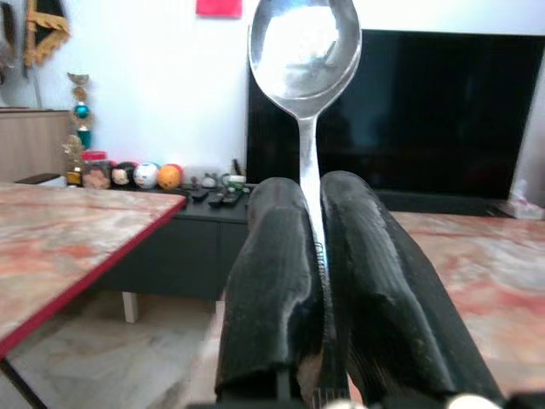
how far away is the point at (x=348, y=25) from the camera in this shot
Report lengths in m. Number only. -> 0.114
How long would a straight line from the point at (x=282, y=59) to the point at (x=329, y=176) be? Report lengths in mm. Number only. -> 48
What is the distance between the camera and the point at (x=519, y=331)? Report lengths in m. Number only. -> 0.380
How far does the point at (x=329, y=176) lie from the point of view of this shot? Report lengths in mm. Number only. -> 95
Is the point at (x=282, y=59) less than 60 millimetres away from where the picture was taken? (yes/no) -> No
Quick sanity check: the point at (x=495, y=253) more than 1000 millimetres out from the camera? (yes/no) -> No
